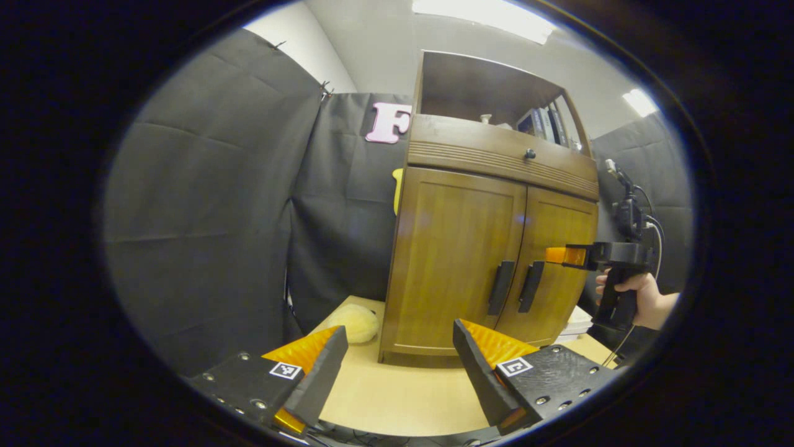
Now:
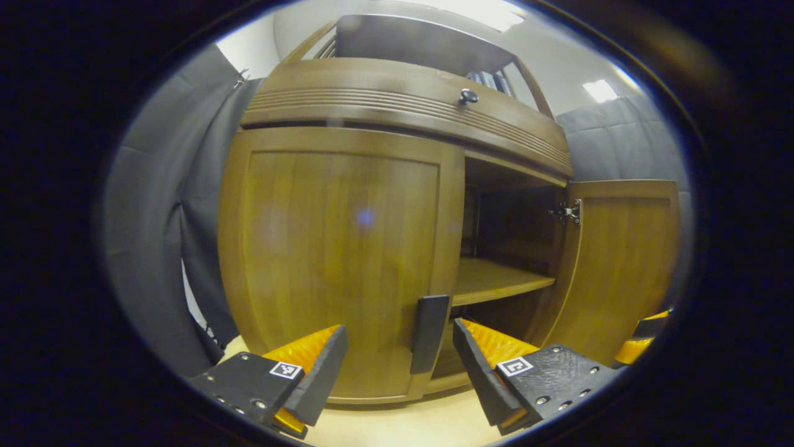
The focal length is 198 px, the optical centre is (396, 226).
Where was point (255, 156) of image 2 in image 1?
[425, 181]
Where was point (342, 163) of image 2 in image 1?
[470, 191]
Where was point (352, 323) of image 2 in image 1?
[462, 272]
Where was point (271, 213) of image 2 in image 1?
[434, 210]
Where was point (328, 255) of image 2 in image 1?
[459, 233]
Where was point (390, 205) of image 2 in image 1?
[490, 212]
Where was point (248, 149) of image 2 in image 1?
[420, 177]
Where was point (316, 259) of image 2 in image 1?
[453, 235]
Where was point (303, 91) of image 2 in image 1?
[445, 147]
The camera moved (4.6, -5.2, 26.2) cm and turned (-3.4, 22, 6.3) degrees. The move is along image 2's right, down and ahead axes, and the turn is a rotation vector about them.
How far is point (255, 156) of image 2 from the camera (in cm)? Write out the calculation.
In image 1: (425, 181)
Lens distortion: too large to triangulate
Estimated depth ≈ 17.7 cm
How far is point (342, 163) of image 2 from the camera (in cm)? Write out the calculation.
In image 1: (470, 191)
Lens distortion: too large to triangulate
Estimated depth ≈ 20.1 cm
